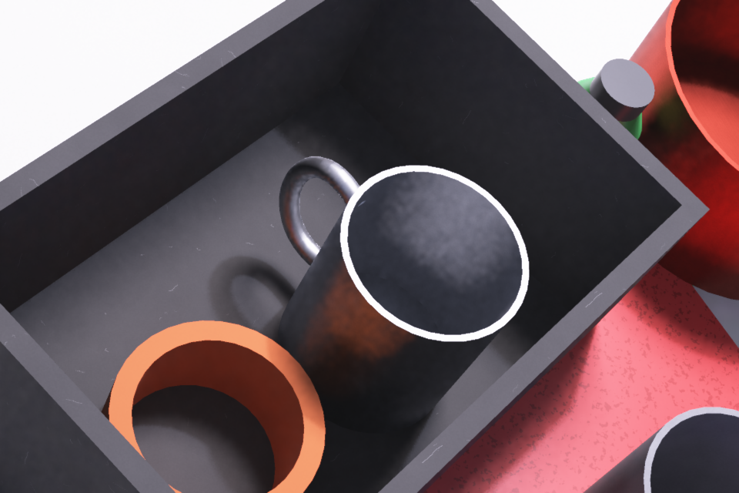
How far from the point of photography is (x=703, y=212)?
71.6 cm

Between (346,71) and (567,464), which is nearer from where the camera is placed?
(567,464)

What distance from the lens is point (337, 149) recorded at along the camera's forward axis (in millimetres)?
814

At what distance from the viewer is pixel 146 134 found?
0.661m

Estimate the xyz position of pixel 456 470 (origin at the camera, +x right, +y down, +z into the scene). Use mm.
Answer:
(42, 108, 745)

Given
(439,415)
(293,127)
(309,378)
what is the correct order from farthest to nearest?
1. (293,127)
2. (439,415)
3. (309,378)

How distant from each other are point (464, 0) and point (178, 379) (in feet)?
0.739

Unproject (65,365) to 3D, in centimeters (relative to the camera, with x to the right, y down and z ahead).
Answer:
(-13.9, 5.4, 70.4)

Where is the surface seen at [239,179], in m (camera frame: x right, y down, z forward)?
(-0.066, -0.034, 0.785)

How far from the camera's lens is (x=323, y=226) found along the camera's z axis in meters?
0.787

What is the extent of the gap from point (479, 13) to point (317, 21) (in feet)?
0.256

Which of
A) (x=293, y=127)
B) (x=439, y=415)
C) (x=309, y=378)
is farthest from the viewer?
(x=293, y=127)

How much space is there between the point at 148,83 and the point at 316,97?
0.090 meters

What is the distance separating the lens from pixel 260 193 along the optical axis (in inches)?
30.89

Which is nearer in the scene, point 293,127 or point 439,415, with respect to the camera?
point 439,415

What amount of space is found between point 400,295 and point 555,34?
0.732 feet

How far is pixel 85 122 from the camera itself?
0.776 meters

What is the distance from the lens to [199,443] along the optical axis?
706 mm

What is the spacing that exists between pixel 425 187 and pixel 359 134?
0.125 metres

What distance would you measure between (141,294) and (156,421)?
65 millimetres

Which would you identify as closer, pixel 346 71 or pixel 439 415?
pixel 439 415

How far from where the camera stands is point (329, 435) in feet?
2.393

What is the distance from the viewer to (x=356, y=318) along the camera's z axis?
26.17 inches
